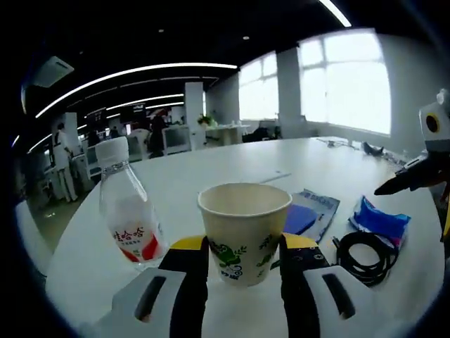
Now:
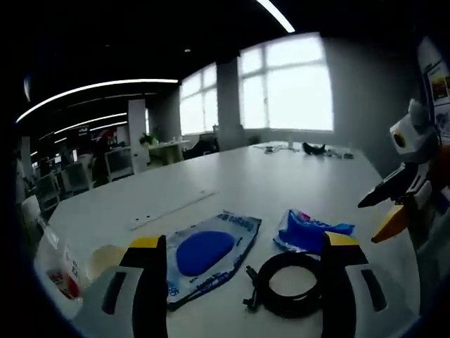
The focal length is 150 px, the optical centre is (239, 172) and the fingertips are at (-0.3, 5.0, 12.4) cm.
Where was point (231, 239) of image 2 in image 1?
[314, 214]
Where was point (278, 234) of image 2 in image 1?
[353, 215]
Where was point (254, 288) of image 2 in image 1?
[337, 255]
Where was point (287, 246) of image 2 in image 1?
[359, 226]
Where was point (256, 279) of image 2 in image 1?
[339, 248]
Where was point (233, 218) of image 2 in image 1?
[315, 197]
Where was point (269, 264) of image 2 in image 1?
[347, 238]
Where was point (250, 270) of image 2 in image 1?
[336, 239]
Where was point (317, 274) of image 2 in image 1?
[379, 252]
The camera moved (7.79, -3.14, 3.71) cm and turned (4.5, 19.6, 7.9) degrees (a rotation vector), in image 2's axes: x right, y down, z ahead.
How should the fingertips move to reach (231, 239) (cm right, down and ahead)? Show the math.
In image 1: (314, 214)
Lens distortion: too large to triangulate
Depth by eye ≈ 24.7 cm
Right of the camera ≈ -1.3 cm
Down from the camera ≈ 11.8 cm
From the fingertips = (right, down, depth) − fingertips = (-1.3, 11.8, 24.7) − (-0.3, 5.0, 12.4) = (-1.0, 6.8, 12.3) cm
Would closing now pinch that exact spot? no
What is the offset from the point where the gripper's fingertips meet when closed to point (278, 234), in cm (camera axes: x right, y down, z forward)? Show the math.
In image 1: (353, 215)
Lens distortion: large, but it mostly cancels out here
Without the rotation = (353, 215) rotated by (-4.5, -19.6, -7.9) degrees = (293, 209)
Disparity in y = 209 − 234 = -25 px
Pixels from centre = 209 − 172 = 37 px
Depth = (focal length × move down − pixels from centre × move ahead) / disparity = (150 × (-3.14) − 37 × 3.71) / (-25) = (-471 − 137.27) / (-25) = -608.27 / (-25) = 24.3 cm
Right of the camera ≈ 6.9 cm
Down from the camera ≈ 11.0 cm
From the fingertips = (right, down, depth) − fingertips = (6.9, 11.0, 24.3) − (-0.3, 5.0, 12.4) = (7.2, 6.0, 11.9) cm
Would closing now pinch that exact spot? no
